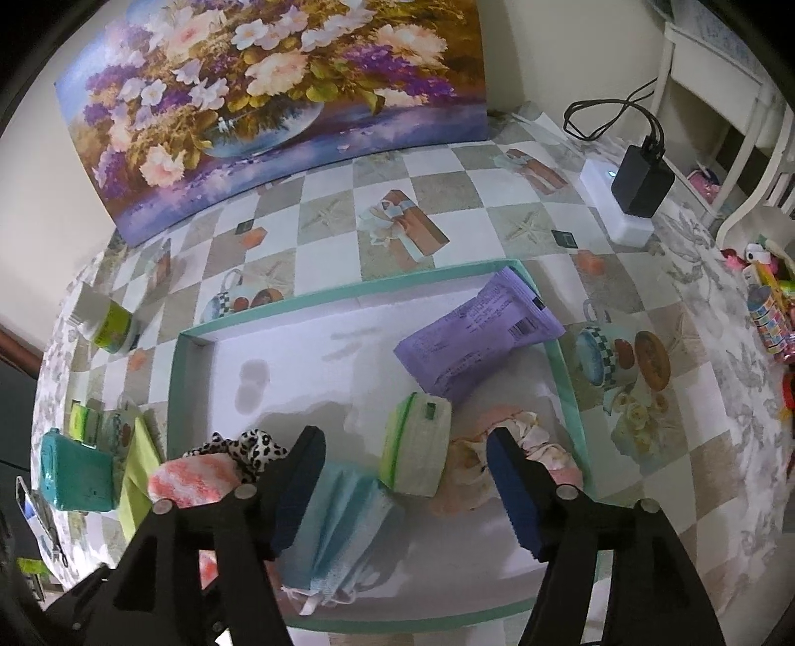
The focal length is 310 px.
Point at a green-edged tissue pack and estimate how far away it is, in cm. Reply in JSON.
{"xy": [415, 449], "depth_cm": 13.0}
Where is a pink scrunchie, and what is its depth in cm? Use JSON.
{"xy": [546, 454], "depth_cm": 15.3}
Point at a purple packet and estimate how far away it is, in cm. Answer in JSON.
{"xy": [482, 333], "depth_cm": 18.9}
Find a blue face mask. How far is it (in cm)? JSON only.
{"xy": [338, 526], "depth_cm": 15.7}
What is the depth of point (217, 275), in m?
0.279
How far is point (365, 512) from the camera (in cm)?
15.9
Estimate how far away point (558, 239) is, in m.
0.243
